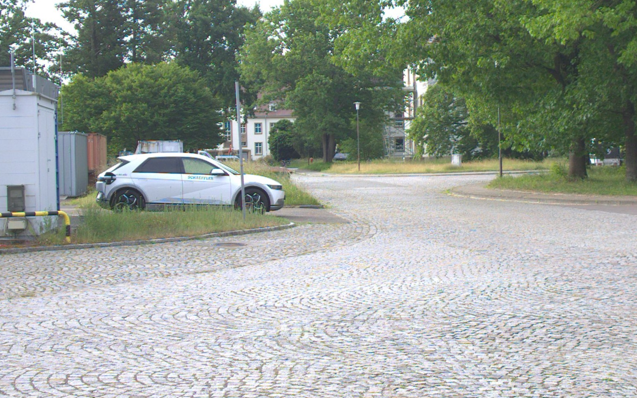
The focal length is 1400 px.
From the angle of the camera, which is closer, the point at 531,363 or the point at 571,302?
the point at 531,363

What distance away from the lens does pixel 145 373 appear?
1013cm

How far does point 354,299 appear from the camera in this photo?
14.6 m

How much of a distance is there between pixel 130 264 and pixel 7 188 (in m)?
4.06

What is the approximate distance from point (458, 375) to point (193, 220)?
1879 cm

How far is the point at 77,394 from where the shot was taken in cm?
921

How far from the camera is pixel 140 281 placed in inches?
762

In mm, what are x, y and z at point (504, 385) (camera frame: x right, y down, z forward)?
(1281, 1273, 9627)

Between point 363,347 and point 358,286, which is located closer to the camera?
point 363,347

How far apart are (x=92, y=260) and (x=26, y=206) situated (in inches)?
119

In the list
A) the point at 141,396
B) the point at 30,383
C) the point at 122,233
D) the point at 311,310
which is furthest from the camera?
the point at 122,233

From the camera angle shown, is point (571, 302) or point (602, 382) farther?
point (571, 302)

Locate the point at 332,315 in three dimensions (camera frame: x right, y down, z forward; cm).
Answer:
(13, 110, 1337)

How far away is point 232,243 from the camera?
26033 millimetres

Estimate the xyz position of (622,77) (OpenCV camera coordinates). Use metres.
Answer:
(9.64, -3.81, 44.38)

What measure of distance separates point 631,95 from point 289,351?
114ft

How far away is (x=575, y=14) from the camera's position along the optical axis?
39.0m

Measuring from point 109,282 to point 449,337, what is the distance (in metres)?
8.30

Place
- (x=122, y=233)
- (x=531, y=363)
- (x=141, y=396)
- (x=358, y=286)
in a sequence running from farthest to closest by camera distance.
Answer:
(x=122, y=233) → (x=358, y=286) → (x=531, y=363) → (x=141, y=396)

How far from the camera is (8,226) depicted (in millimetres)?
29148

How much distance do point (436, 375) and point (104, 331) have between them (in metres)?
3.68

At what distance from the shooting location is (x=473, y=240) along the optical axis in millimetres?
24683

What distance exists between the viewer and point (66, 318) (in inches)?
537
